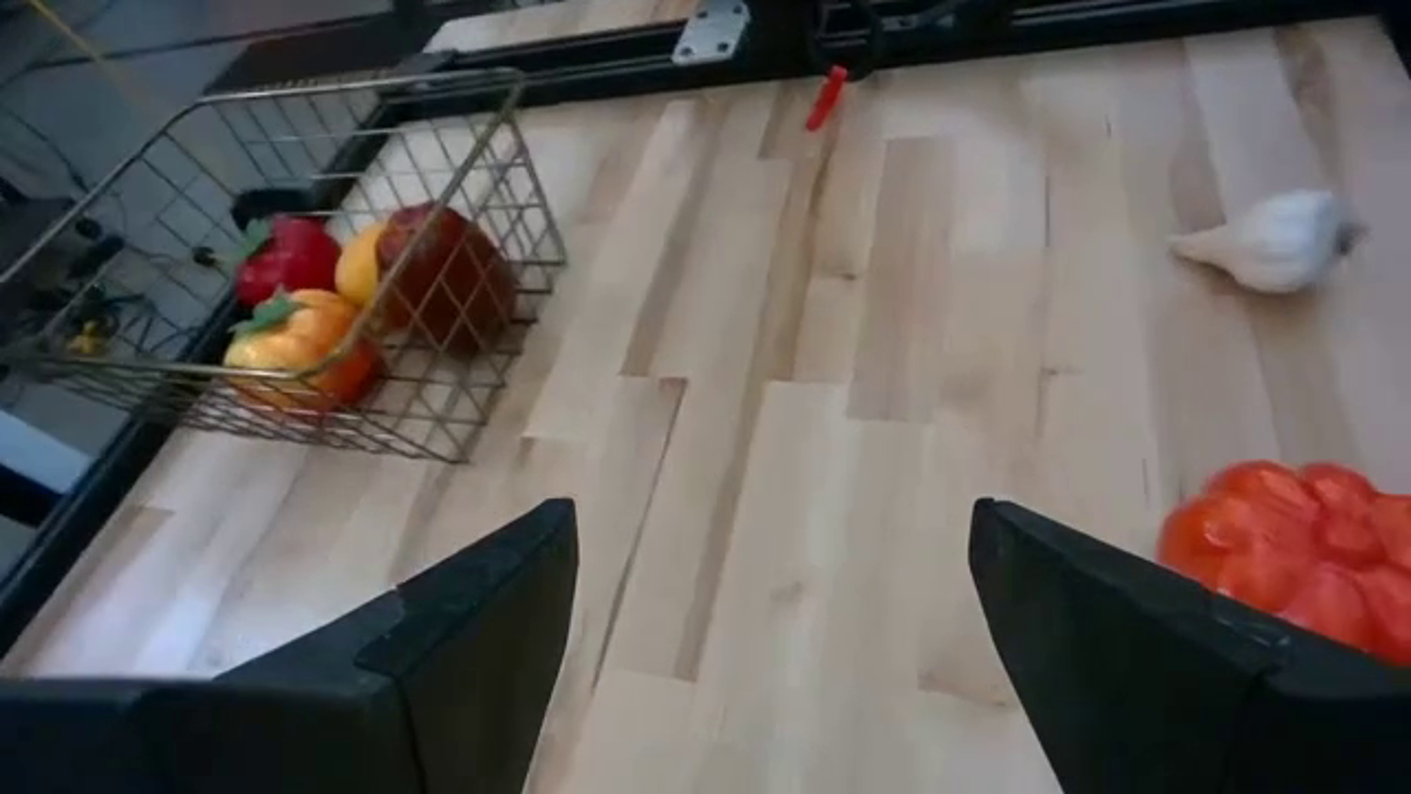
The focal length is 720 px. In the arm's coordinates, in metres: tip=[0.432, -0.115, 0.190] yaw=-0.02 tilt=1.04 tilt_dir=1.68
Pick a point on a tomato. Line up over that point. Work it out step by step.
Tomato: at (1301, 550)
Where the gripper would land: (856, 783)
Gap right in the image ≈ 0.144 m
Gap up in the image ≈ 0.045 m
Image right, in the arm's axes = (cos(yaw), sin(yaw)) = (cos(-0.02), sin(-0.02)) = (1.000, -0.020)
Image up, in the arm's axes = (-sin(yaw), cos(yaw)) = (0.020, 1.000)
Move = gap right · image right + gap up · image up = 0.144 · (1.000, -0.020) + 0.045 · (0.020, 1.000) = (0.145, 0.042) m
Target = tip + move = (0.432, -0.115) + (0.145, 0.042) = (0.577, -0.073) m
Length of the move = √(0.145² + 0.042²) = 0.151 m
Lined up to begin with (within 0.02 m)? 0.151 ≥ 0.02, so no
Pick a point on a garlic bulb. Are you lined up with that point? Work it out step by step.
Garlic bulb: at (1266, 239)
Where the gripper would land: (856, 783)
Gap right in the image ≈ 0.214 m
Gap up in the image ≈ 0.204 m
Image right, in the arm's axes = (cos(yaw), sin(yaw)) = (cos(-0.02), sin(-0.02)) = (1.000, -0.020)
Image up, in the arm's axes = (-sin(yaw), cos(yaw)) = (0.020, 1.000)
Move = gap right · image right + gap up · image up = 0.214 · (1.000, -0.020) + 0.204 · (0.020, 1.000) = (0.218, 0.200) m
Target = tip + move = (0.432, -0.115) + (0.218, 0.200) = (0.650, 0.085) m
Length of the move = √(0.218² + 0.200²) = 0.296 m
Lined up (within 0.02 m)? 0.296 ≥ 0.02, so no
